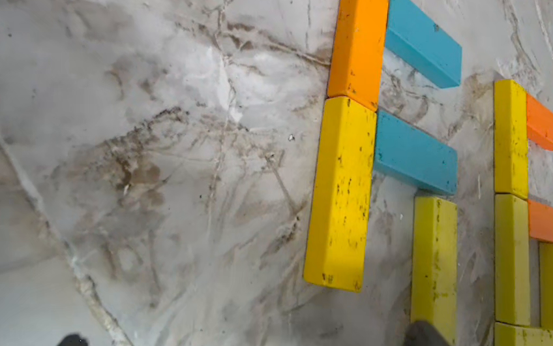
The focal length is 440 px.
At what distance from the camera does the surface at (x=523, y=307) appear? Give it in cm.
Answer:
37.4
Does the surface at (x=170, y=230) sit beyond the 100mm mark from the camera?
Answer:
yes
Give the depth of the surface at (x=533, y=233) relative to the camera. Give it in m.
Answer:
0.399
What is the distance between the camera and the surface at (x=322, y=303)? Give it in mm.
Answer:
239
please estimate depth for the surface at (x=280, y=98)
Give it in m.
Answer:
0.221
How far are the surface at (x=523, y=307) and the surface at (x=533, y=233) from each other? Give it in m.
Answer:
0.060
